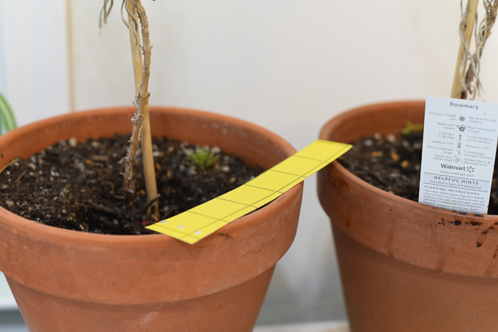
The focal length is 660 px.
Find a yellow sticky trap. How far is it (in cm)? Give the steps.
Position in the image: (250, 193)
Opposite edges: (149, 229), (349, 145)
Size in pixels = √((349 - 149)² + (229 - 145)²) = 217 px
True size ≈ 17.0 cm
Distance from the camera = focal length × true size / size in pixels = 660 × 17.0 / 217 = 51.7 cm
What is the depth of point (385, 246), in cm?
54.6
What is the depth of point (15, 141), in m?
0.595
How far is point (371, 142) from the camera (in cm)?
72.1
